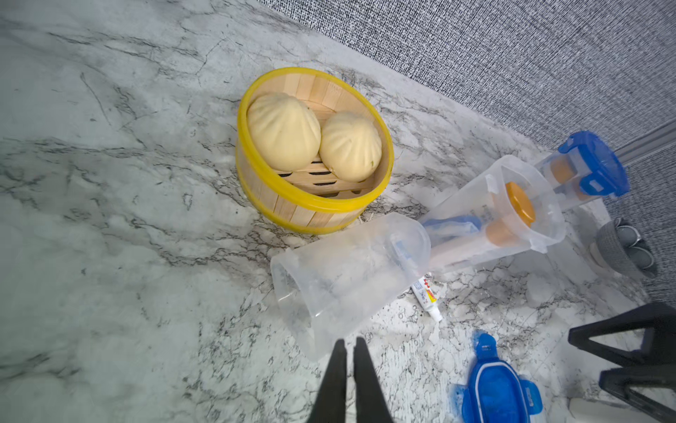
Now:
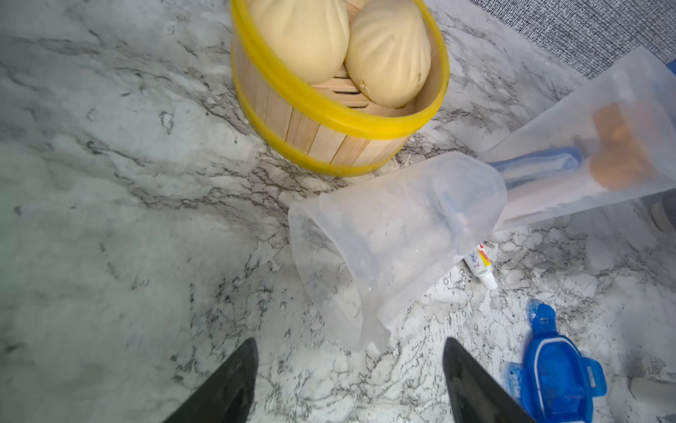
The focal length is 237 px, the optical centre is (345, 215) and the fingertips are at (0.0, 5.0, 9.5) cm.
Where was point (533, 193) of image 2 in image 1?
[457, 247]
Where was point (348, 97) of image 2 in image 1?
[321, 177]
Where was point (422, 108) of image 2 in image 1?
[375, 184]
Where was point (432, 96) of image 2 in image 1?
[382, 176]
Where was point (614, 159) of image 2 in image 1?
[496, 228]
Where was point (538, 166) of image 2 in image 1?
[456, 228]
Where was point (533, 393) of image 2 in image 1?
[475, 410]
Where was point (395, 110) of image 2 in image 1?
[357, 183]
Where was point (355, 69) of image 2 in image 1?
[326, 158]
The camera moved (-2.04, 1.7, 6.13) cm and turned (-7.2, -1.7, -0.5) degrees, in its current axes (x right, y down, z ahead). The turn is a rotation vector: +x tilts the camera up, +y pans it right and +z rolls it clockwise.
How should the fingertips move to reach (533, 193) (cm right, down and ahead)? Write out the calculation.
Same point in image 1: (457, 247)
Lens distortion: small
Without the rotation = (457, 247) rotated by (7.2, 1.7, 0.5) degrees = (464, 218)
Disparity in x = 464 - 533 = -69 px
Pixels from centre = 464 - 345 = 119 px
Depth = (focal length * move right - pixels from centre * move ahead) / disparity = (237 * (-2.04) - 119 * 6.13) / (-69) = (-483.48 - 729.47) / (-69) = -1212.95 / (-69) = 17.6 cm
Right of the camera = (x - centre x) * depth / focal length = (533 - 345) * 17.6 / 237 = 14.0 cm
Down from the camera = (y - centre y) * depth / focal length = (193 - 215) * 17.6 / 237 = -1.6 cm
From the fingertips = (right, down, depth) - fingertips = (14.0, -1.6, 17.6) - (0.0, 5.0, 9.5) = (14.0, -6.6, 8.1) cm
Between the fingers? no
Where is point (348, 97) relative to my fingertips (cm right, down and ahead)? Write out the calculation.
Same point in image 1: (321, 177)
Lens distortion: small, but non-square pixels can throw off triangulation
Depth by eye ~ 18.7 cm
Right of the camera ~ 0.2 cm
Down from the camera ~ -8.7 cm
From the fingertips = (right, down, depth) - fingertips = (0.2, -8.7, 18.7) - (0.0, 5.0, 9.5) = (0.2, -13.7, 9.2) cm
Between the fingers? no
